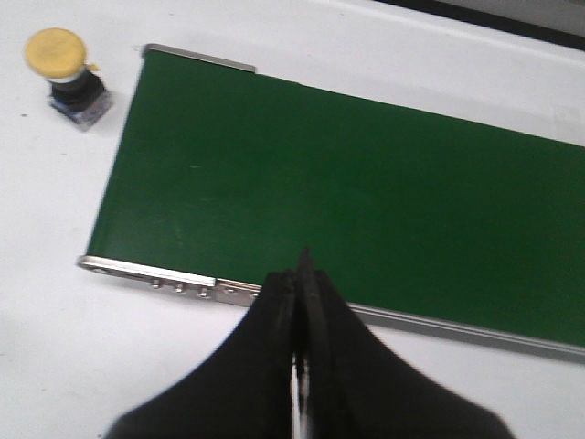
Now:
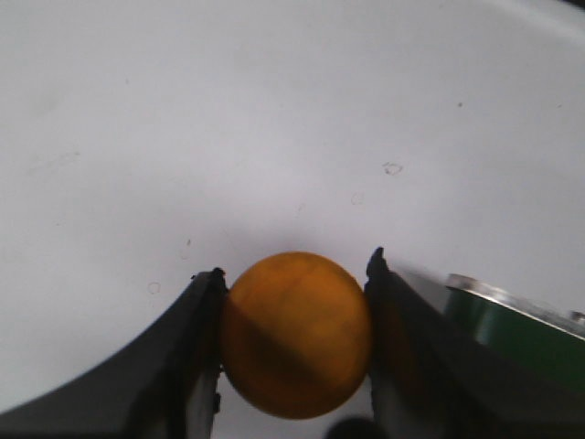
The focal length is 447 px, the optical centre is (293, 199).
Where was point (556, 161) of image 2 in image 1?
[236, 35]
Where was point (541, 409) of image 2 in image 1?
on the gripper
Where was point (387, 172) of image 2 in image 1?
[139, 50]
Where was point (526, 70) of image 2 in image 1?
out of view
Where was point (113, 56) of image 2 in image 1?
out of view
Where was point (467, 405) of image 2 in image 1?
on the gripper
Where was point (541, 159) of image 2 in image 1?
[227, 35]
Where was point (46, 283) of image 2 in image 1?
out of view
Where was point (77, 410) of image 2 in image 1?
on the gripper
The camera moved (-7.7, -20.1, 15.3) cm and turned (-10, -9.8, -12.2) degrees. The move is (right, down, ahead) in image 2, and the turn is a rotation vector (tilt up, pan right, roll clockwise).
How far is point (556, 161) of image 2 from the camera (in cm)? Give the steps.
Match in image 1: (236, 35)
Lens distortion: small
With the camera's turn undone = (236, 35) rotated by (10, 9.8, 12.2) degrees = (359, -61)
Disparity in y = -61 - 161 = -222 px
Pixels from centre = -61 - 199 = -260 px
Depth = (focal length * move down - pixels from centre * move ahead) / disparity = (447 * (-20.1) - (-260) * 15.3) / (-222) = (-8984.7 - (-3978)) / (-222) = -5006.7 / (-222) = 22.6 cm
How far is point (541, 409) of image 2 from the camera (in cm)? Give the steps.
Match in image 1: it moves with the camera, so can't triangulate
Depth: about 6.2 cm
